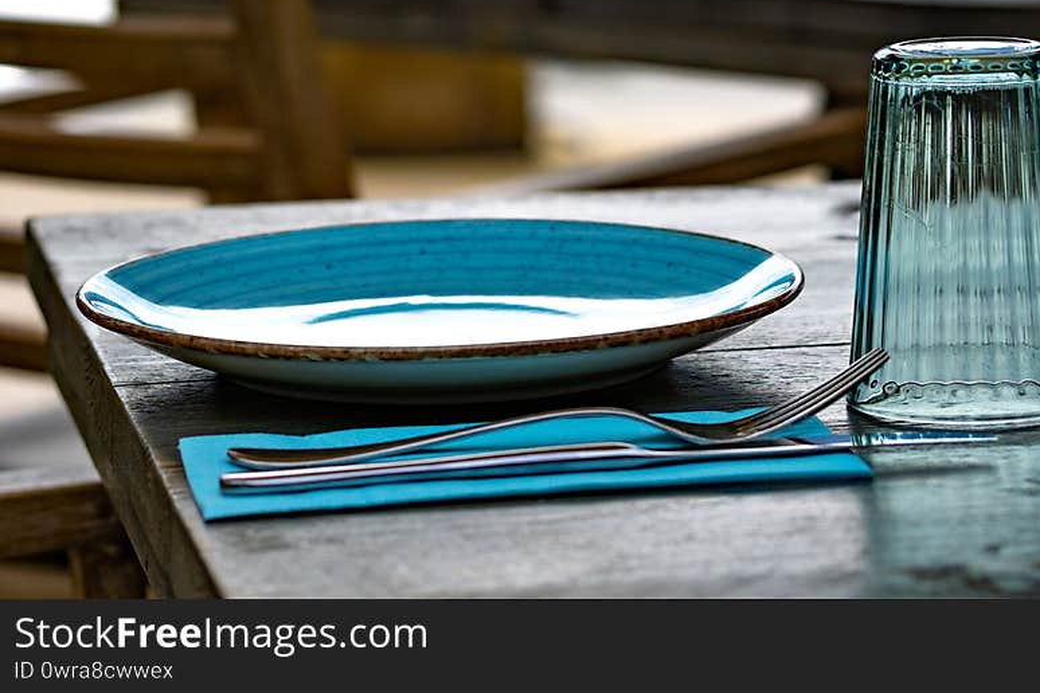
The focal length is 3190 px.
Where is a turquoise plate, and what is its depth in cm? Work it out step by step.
Position in the image: (444, 305)
Endpoints: (83, 310), (798, 289)
Apparent size = √((798 − 83)² + (310 − 289)²) = 715 px
Physical size ≈ 23.8 cm
Distance from the camera = focal length × physical size / apparent size = 3190 × 23.8 / 715 = 106.2 cm
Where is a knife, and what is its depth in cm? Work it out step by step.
Position in the image: (559, 458)
Endpoints: (221, 480), (994, 437)
Apparent size = √((994 − 221)² + (480 − 437)²) = 774 px
Physical size ≈ 22.5 cm
Distance from the camera = focal length × physical size / apparent size = 3190 × 22.5 / 774 = 92.7 cm
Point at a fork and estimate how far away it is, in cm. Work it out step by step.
Position in the image: (672, 429)
Endpoints: (237, 461), (887, 359)
Apparent size = √((887 − 237)² + (461 − 359)²) = 658 px
Physical size ≈ 19.6 cm
Distance from the camera = focal length × physical size / apparent size = 3190 × 19.6 / 658 = 95.0 cm
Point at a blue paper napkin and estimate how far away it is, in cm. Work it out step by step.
Position in the image: (508, 485)
Endpoints: (186, 474), (857, 458)
Apparent size = √((857 − 186)² + (474 − 458)²) = 671 px
Physical size ≈ 19.4 cm
Distance from the camera = focal length × physical size / apparent size = 3190 × 19.4 / 671 = 92.2 cm
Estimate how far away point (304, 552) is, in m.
0.872
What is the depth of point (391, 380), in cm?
97.4
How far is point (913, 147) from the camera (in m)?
0.984
